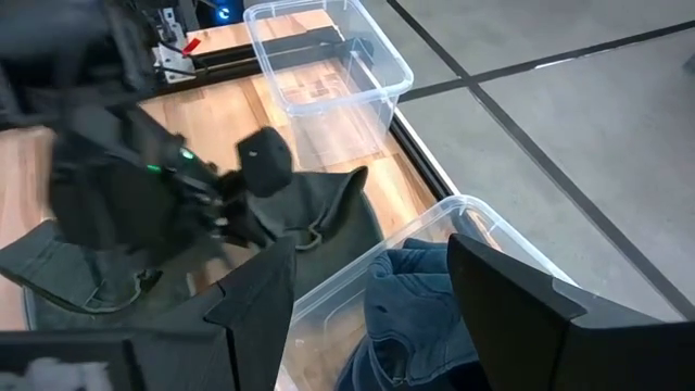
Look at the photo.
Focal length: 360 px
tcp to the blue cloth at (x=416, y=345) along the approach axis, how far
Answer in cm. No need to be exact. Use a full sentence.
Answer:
Ignoring sideways offset, the blue cloth at (x=416, y=345) is ahead of the fingertips along the gripper's axis by 13 cm.
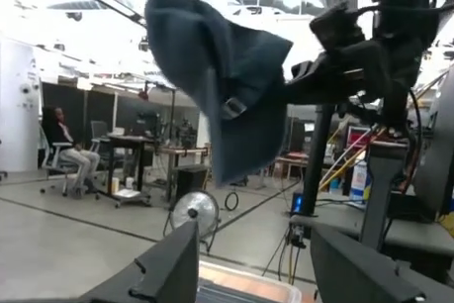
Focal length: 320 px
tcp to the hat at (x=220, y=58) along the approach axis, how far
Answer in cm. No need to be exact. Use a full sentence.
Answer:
Ignoring sideways offset, the hat at (x=220, y=58) is ahead of the fingertips along the gripper's axis by 27 cm.
